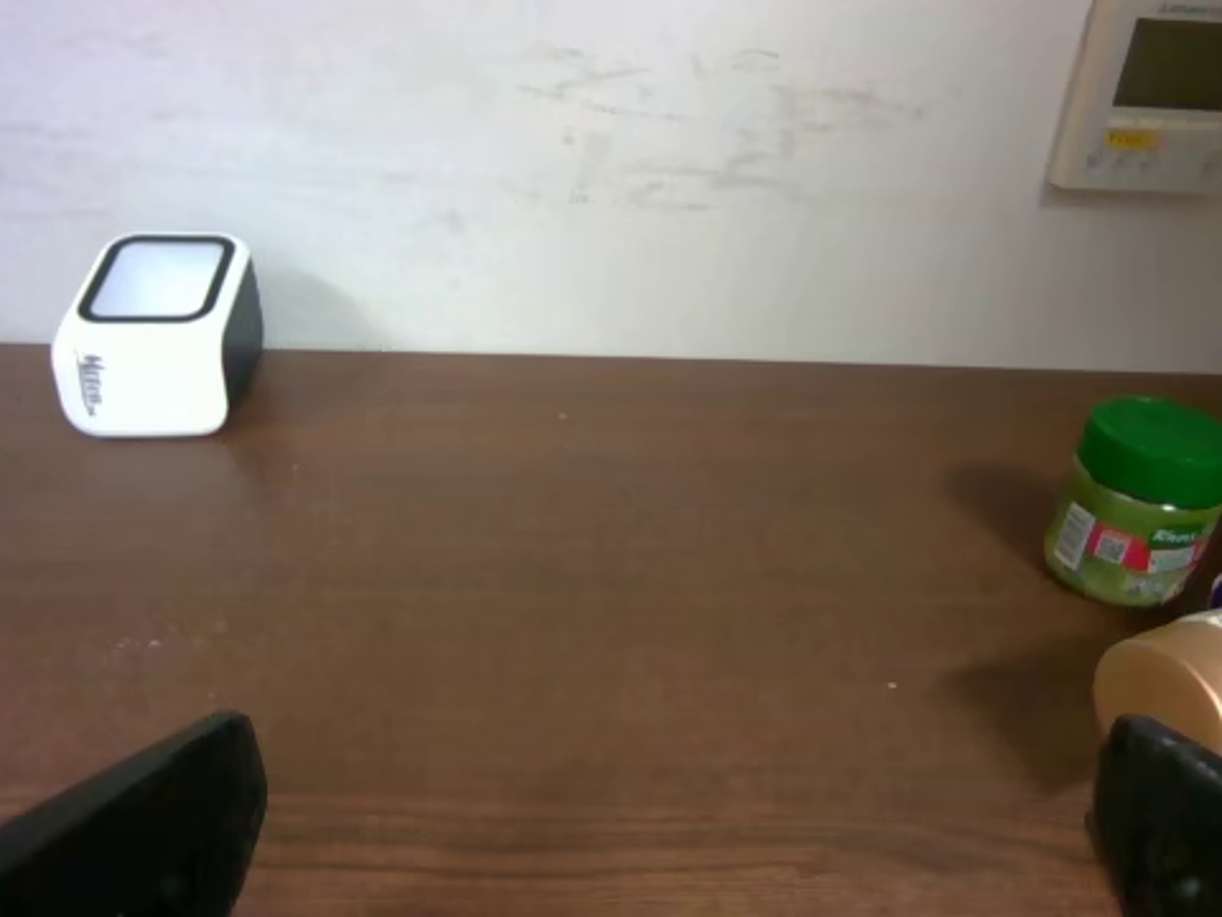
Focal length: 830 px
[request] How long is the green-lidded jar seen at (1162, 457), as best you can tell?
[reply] 3.8 inches
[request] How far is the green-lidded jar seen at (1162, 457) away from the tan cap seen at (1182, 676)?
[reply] 5.4 inches
